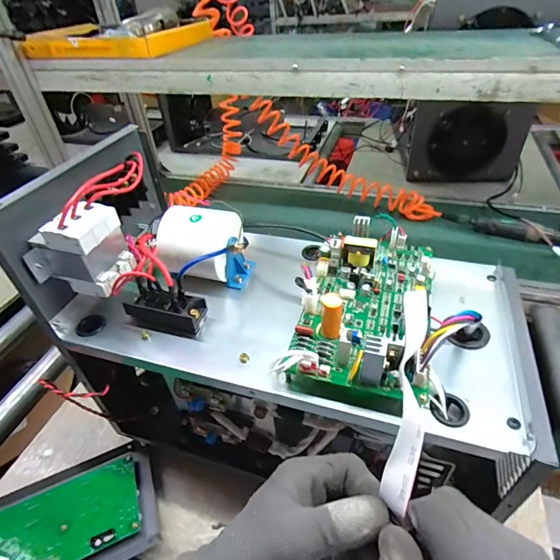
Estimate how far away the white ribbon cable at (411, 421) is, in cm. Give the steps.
Edges: (424, 289), (395, 514)
Physical size ≈ 15.9 cm
Size in the image = √((424 − 395)² + (514 − 289)²) = 227 px
Focal length ≈ 370 px
Distance = focal length × physical size / size in the image = 370 × 15.9 / 227 = 25.9 cm
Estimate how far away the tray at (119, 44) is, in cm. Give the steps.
Edges: (20, 47), (211, 37)
Physical size ≈ 40.3 cm
Size in the image = √((211 − 20)² + (47 − 37)²) = 191 px
Distance = focal length × physical size / size in the image = 370 × 40.3 / 191 = 78.1 cm
